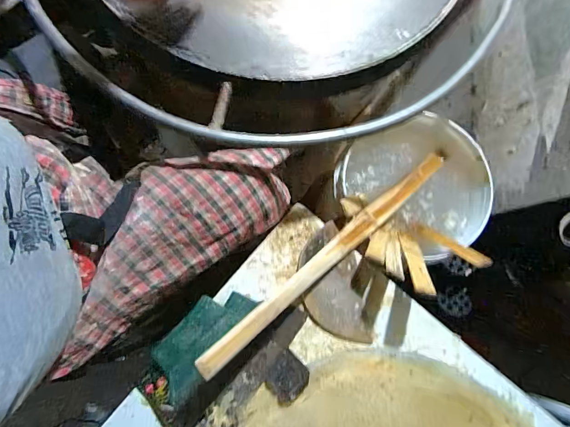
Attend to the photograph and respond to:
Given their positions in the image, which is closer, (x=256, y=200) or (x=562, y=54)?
(x=256, y=200)

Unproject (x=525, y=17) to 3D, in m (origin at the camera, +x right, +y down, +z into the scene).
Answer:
(0.502, -0.412, 0.791)

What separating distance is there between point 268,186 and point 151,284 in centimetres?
22.4

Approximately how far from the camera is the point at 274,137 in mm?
496

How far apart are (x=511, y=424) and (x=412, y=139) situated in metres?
0.505

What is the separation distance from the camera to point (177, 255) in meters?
0.508

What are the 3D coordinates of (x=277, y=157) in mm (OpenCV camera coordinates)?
(-15, -89, 563)

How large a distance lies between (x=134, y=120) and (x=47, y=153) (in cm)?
29.2

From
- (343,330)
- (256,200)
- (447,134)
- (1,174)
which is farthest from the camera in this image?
(447,134)

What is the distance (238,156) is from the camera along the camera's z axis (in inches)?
21.21

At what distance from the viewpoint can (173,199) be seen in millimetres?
487

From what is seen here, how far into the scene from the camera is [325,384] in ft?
1.828

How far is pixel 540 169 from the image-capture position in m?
0.720

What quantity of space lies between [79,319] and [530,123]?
881 mm

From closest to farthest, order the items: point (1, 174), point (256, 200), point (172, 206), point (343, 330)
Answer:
point (1, 174) → point (172, 206) → point (256, 200) → point (343, 330)

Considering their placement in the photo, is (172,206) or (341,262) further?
(341,262)

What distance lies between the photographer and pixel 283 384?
0.551m

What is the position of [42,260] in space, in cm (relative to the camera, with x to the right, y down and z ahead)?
(-19.1, 3.7, 26.2)

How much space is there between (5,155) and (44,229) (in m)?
0.063

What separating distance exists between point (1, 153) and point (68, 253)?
0.093 metres

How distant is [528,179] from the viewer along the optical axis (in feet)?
2.421

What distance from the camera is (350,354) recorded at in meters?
0.591

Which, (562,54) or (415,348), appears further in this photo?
(562,54)
